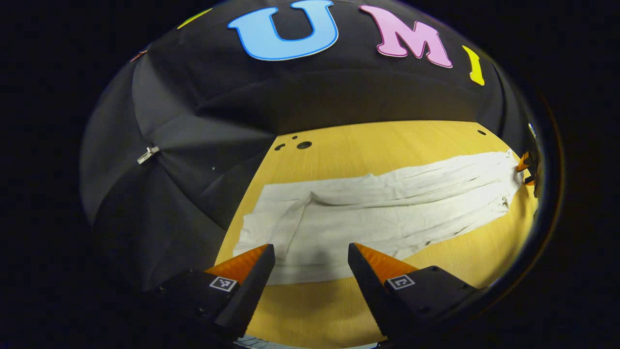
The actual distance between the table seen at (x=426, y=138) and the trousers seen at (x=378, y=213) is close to seventeen inches.
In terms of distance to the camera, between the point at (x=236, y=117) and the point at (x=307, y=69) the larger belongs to the point at (x=236, y=117).
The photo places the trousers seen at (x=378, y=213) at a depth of ten inches.
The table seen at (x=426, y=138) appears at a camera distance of seventeen inches.
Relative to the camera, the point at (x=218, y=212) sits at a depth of twenty-two inches.
